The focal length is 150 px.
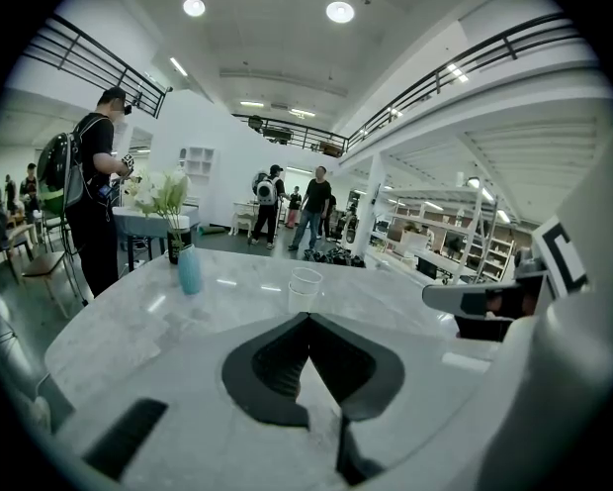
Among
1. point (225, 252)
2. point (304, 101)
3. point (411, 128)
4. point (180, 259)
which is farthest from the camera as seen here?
point (304, 101)

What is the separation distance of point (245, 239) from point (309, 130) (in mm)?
4381

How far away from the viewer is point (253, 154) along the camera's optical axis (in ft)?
9.989

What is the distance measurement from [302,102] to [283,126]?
1.089 metres

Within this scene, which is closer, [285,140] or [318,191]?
[318,191]

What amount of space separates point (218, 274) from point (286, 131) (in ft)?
17.955

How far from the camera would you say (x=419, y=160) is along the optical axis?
266.5cm

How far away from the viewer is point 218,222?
3.196 m

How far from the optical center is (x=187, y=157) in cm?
257.7

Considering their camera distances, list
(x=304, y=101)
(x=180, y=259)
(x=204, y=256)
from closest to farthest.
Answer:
(x=180, y=259), (x=204, y=256), (x=304, y=101)

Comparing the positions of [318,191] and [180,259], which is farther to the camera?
[318,191]

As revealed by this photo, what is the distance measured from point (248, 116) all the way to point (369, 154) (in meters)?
4.026

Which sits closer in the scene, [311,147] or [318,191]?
[318,191]

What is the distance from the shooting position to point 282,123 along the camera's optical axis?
13.493 feet

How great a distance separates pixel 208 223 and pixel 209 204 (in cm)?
43.8

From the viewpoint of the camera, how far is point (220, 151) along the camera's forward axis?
2.785 meters

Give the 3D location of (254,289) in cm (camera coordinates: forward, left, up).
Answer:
(42.0, 15.2, -13.0)

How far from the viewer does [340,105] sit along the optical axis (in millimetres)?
3827

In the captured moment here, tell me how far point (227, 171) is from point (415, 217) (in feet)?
12.274

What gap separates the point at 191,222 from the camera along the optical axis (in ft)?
4.119

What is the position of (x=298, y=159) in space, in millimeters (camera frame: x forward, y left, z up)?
(4441, 283, 2783)

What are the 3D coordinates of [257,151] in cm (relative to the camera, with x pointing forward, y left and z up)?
(305.5, 115.5, 217.8)

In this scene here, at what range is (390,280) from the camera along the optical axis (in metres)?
0.662
